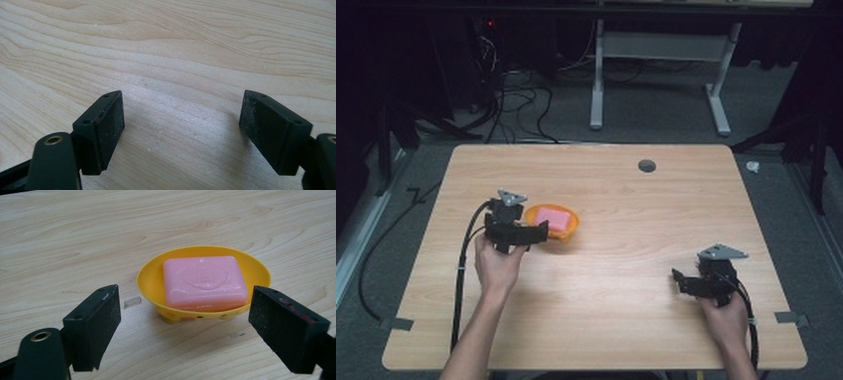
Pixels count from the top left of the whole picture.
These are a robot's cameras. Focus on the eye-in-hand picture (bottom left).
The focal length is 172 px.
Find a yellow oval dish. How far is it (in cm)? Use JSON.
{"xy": [149, 280], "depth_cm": 17.4}
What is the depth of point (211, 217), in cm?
28.9
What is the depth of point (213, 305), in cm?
15.3
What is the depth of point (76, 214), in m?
0.284
